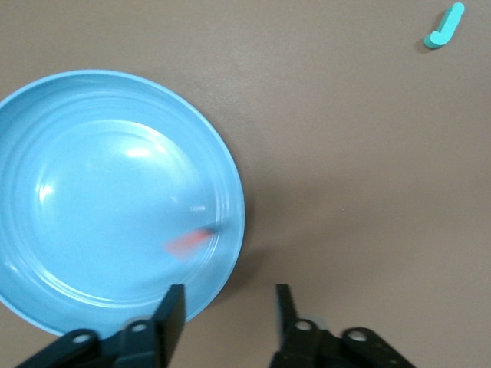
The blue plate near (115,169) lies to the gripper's left.
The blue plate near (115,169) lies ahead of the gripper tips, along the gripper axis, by 0.066 meters.
